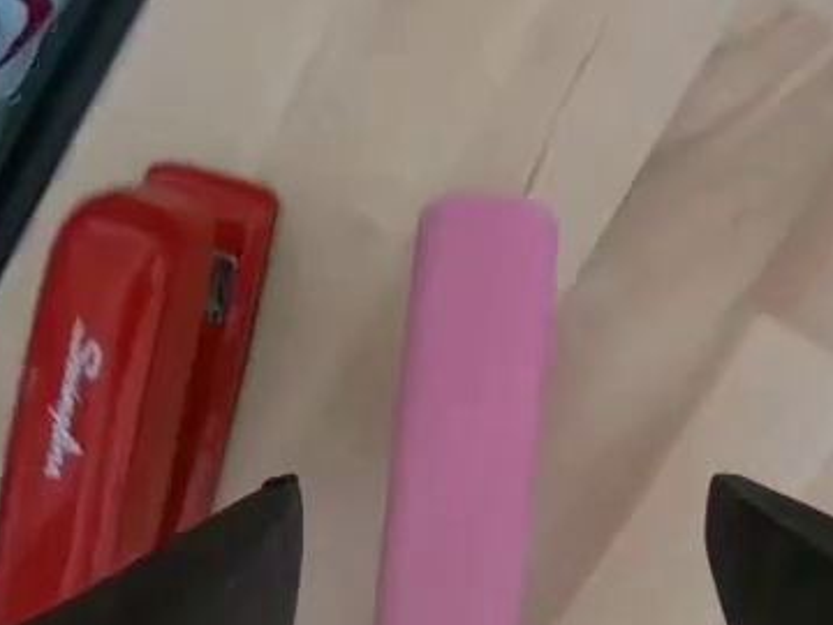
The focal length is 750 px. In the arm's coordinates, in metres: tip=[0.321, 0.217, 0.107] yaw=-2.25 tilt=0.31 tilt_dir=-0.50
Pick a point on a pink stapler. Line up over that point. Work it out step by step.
Pink stapler: at (459, 491)
Where the gripper would land: (506, 457)
Offset right in the image ~ -0.009 m
Offset up in the image ~ -0.008 m
Image right, in the arm's axes = (cos(yaw), sin(yaw)) = (cos(-2.25), sin(-2.25)) = (-0.628, -0.778)
Image up, in the arm's axes = (-sin(yaw), cos(yaw)) = (0.778, -0.628)
Move = offset right * image right + offset up * image up = -0.009 * (-0.628, -0.778) + (-0.008) * (0.778, -0.628) = (-0.001, 0.012) m
New position = tip + move = (0.321, 0.217) + (-0.001, 0.012) = (0.320, 0.229) m
Distance to move = sqrt((-0.001)**2 + 0.012**2) = 0.012 m
Lined up before moving (within 0.02 m)? 0.012 < 0.02, so yes
